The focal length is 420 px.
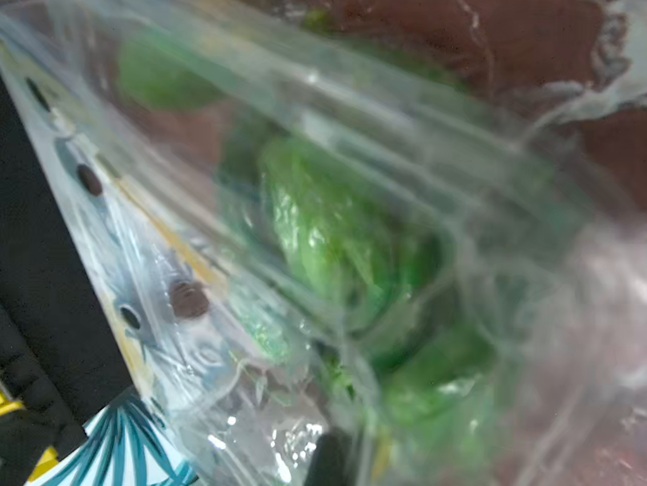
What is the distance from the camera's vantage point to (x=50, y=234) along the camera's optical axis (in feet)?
1.325

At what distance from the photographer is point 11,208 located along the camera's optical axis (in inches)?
14.96

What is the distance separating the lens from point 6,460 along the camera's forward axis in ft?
0.446

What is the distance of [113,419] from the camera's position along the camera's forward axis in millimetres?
701

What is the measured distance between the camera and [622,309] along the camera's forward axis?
0.309 feet

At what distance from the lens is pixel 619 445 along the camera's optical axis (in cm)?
11.4

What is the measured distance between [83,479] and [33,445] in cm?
67.4

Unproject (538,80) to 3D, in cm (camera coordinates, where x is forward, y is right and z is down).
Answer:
(8.4, 4.4, -3.1)

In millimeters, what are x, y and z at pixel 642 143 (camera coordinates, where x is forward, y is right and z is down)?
(76, 60, -18)

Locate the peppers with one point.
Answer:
(338, 225)

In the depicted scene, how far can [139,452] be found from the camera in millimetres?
745

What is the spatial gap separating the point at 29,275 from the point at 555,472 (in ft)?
1.402

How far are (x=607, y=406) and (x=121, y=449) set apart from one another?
0.776 m

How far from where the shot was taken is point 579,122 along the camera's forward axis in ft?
0.269
